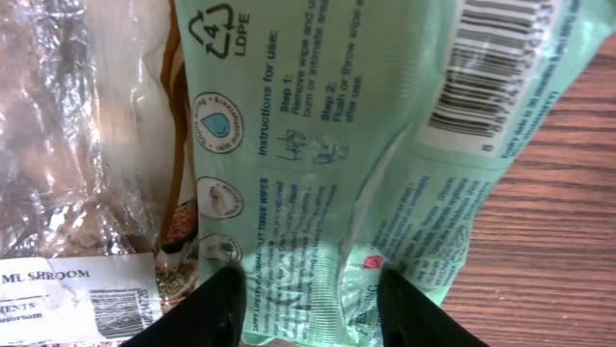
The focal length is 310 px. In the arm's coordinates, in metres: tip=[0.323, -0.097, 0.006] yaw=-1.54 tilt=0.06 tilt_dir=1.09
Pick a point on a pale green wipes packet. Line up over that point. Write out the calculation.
Pale green wipes packet: pixel (371, 102)
Where the gripper would land: (305, 285)
Offset right in the image ≈ 0.014 m
Offset up in the image ≈ 0.058 m
Image right, in the arm's axes = (cos(yaw), sin(yaw)) = (cos(-1.54), sin(-1.54)) = (0.031, -1.000)
Image up, in the arm's axes = (-sin(yaw), cos(yaw)) = (1.000, 0.031)
Move = offset right * image right + offset up * image up = 0.014 * (0.031, -1.000) + 0.058 * (1.000, 0.031) = (0.058, -0.012) m
New position = tip + move = (0.323, -0.097) + (0.058, -0.012) = (0.381, -0.109) m
Distance to move = sqrt(0.058^2 + (-0.012)^2) = 0.059 m
Lined up already (within 0.02 m)? 0.059 >= 0.02, so no
